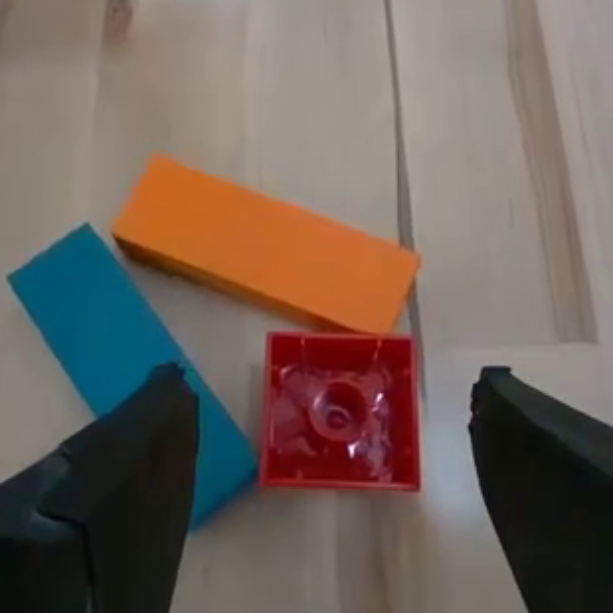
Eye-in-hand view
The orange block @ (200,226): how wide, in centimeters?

2.5 centimeters

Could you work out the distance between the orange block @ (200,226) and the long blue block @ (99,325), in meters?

0.033 meters

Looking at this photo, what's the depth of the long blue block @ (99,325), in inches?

5.9 inches

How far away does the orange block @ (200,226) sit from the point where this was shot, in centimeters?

15.5 centimeters

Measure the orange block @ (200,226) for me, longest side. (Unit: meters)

0.070 meters

